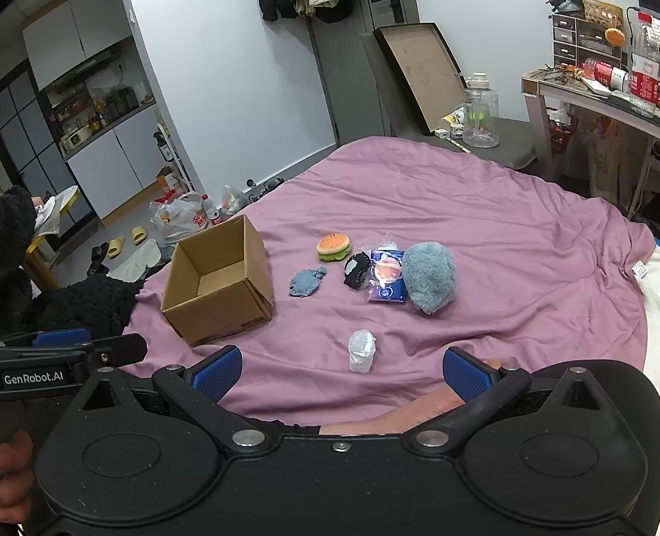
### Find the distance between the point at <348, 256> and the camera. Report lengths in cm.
approximately 52.8 cm

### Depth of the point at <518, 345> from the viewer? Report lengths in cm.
approximately 32.5 cm

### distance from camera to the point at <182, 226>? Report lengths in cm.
approximately 153.1 cm

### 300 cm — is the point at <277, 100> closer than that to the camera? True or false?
true

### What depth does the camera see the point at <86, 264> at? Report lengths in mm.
approximately 1812 mm

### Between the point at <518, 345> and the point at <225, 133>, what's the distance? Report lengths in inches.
approximately 62.8 in

